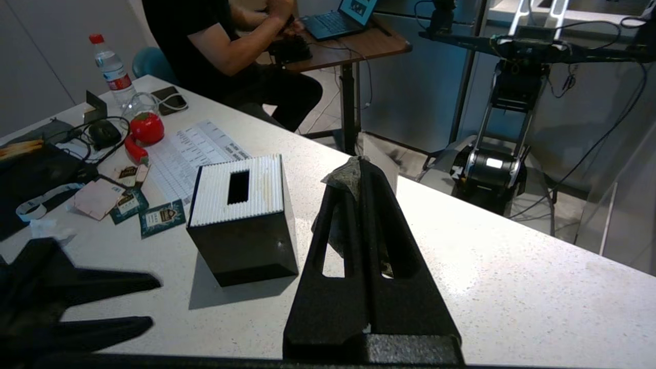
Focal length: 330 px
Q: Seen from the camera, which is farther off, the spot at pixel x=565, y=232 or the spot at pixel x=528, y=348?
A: The spot at pixel x=565, y=232
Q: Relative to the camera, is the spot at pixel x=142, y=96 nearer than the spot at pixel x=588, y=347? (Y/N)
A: N
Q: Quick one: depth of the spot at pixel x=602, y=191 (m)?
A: 1.38 m
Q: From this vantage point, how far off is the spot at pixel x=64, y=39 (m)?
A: 1.71 m
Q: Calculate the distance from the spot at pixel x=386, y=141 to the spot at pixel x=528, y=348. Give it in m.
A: 1.83 m
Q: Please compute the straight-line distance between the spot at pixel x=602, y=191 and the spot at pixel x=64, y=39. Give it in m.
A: 2.69 m
